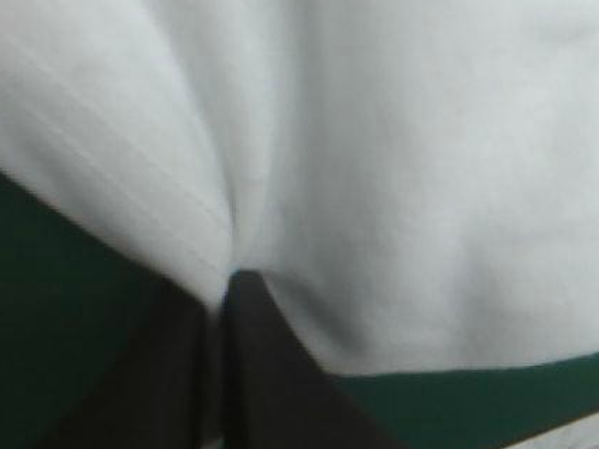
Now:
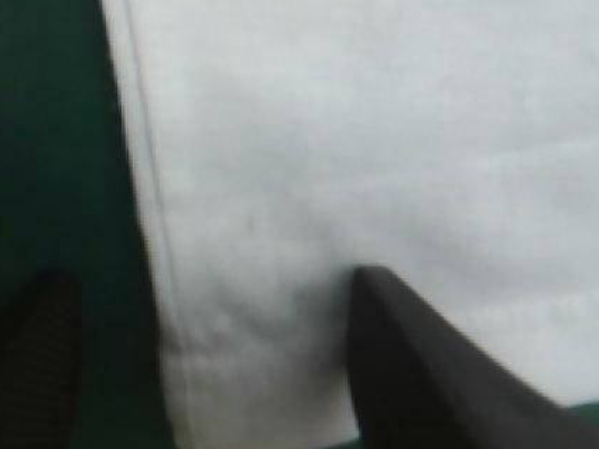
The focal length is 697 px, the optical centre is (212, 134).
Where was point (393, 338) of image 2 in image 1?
on the gripper
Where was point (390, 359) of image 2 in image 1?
on the gripper
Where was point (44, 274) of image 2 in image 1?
on the gripper
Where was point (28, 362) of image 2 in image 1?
on the gripper
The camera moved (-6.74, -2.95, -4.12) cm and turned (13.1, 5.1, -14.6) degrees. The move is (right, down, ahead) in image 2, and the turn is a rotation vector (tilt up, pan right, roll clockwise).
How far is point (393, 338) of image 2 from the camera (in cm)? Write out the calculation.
Same point in image 1: it moves with the camera, so can't triangulate
Depth by eye: about 9.5 cm
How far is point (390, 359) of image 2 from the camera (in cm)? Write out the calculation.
Same point in image 1: it moves with the camera, so can't triangulate
Depth by eye: about 9.7 cm
